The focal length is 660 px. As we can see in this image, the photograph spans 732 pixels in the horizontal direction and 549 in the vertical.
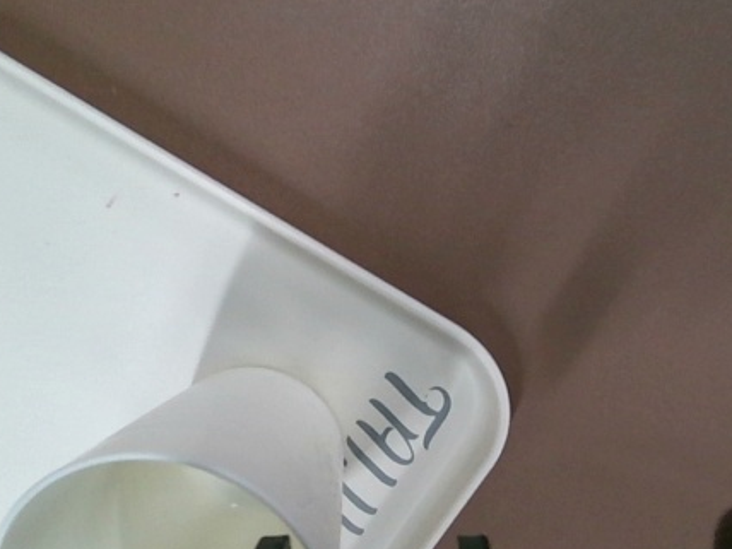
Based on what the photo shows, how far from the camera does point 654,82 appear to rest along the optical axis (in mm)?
187

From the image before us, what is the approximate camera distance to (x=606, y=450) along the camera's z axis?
0.688 ft

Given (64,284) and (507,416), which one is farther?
(64,284)

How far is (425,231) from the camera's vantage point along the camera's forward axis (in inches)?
7.98

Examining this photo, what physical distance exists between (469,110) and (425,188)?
0.026 metres

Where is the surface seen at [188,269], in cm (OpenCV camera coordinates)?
(-5.5, -0.1, 21.1)

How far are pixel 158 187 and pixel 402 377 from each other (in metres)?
0.095

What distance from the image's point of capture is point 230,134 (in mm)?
204

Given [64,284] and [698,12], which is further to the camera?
[64,284]

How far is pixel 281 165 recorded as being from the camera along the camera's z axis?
204mm

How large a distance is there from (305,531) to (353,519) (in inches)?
3.53

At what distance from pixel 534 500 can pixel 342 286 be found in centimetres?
9.7

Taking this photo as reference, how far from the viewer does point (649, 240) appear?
19.5cm

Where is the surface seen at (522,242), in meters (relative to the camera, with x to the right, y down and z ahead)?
(0.048, -0.010, 0.200)

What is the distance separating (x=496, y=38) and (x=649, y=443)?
0.135 metres

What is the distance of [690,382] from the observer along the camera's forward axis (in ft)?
0.662

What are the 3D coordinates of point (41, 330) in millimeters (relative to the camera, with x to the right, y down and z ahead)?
(-105, 19, 221)

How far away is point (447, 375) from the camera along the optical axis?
207mm

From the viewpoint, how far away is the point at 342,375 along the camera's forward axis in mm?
212

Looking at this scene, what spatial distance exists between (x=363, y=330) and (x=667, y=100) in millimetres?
112

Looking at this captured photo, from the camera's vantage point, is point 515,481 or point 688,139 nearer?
point 688,139
